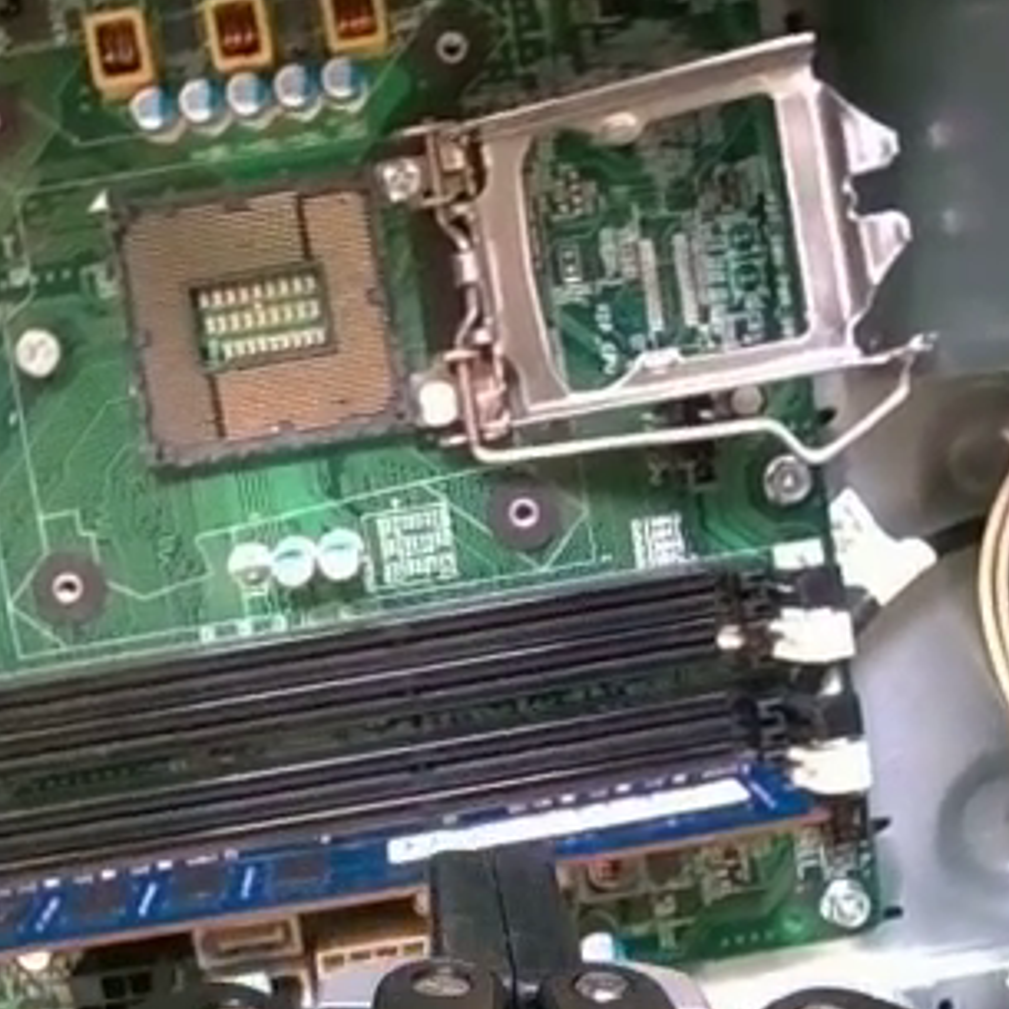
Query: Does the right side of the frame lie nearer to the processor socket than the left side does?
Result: no
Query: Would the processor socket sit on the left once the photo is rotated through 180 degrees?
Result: no
